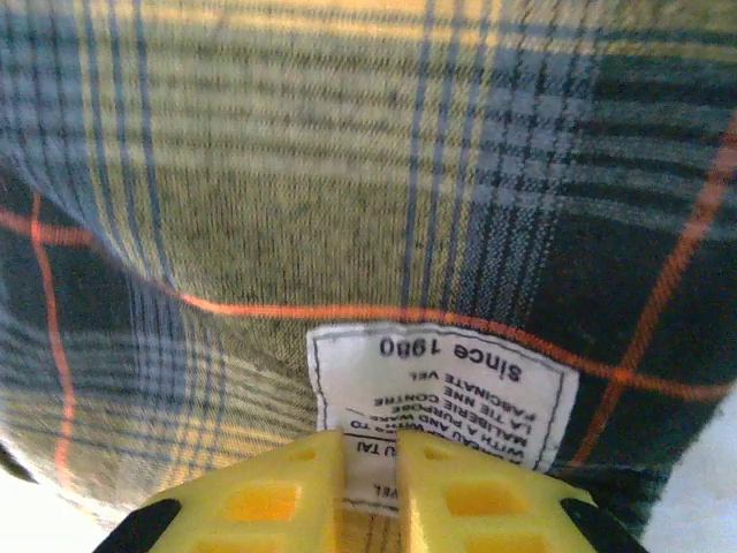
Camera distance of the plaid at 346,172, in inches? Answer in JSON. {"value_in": 2.5}
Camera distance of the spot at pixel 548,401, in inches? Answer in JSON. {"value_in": 2.7}
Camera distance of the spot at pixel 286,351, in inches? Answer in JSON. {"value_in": 3.0}
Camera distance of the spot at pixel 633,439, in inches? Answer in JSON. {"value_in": 2.8}
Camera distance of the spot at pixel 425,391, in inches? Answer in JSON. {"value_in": 3.0}
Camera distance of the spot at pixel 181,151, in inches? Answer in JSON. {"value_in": 2.6}
